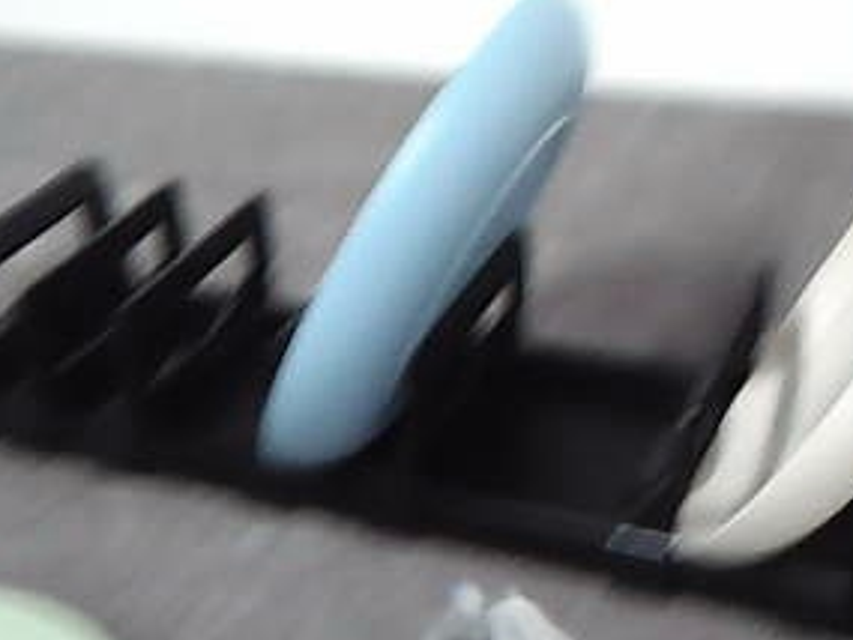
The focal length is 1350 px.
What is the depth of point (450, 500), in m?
0.50
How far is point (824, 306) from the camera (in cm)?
52.9
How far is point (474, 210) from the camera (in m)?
0.42
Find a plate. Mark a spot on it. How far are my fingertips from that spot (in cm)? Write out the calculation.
Where the fingertips would meet: at (489, 635), depth ≈ 13.4 cm
Plate: at (471, 168), depth ≈ 40.9 cm
Forward = object depth − fingertip depth = 40.9 − 13.4 = 27.5 cm
Right of the fingertips ≈ -0.6 cm
Down from the fingertips ≈ -8.9 cm
Total distance = √(forward² + right² + down²) = √(27.5² + (-0.6)² + (-8.9)²) = 28.9 cm
